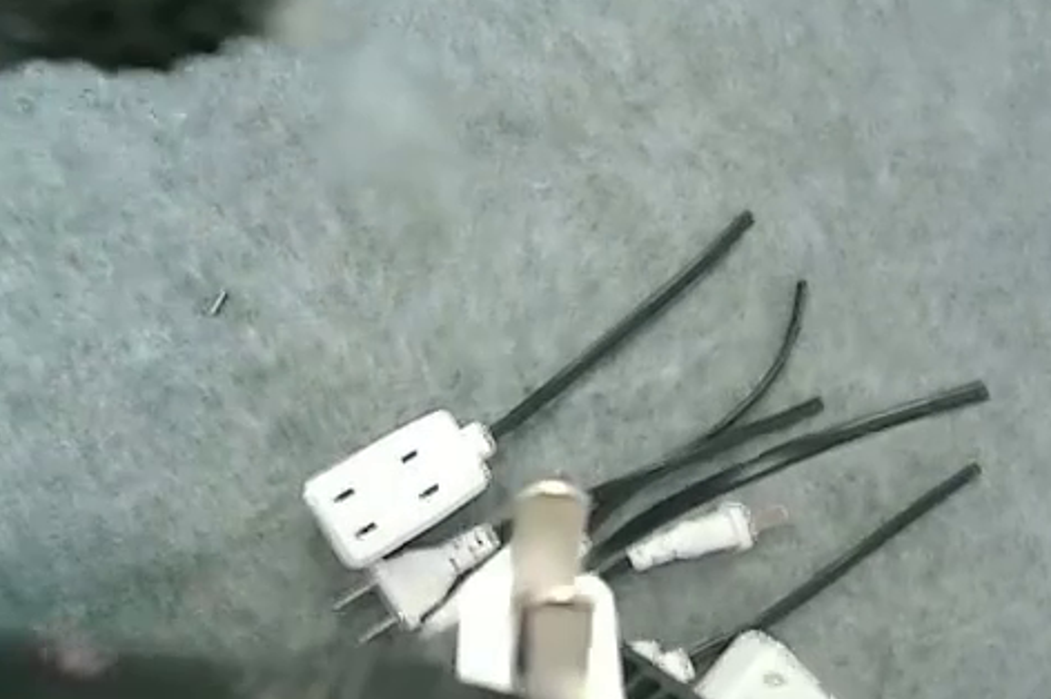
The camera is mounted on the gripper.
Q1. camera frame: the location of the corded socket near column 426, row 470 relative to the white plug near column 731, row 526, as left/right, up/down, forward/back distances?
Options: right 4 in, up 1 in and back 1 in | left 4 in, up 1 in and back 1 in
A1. left 4 in, up 1 in and back 1 in

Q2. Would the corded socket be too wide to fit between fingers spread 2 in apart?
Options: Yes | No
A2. No

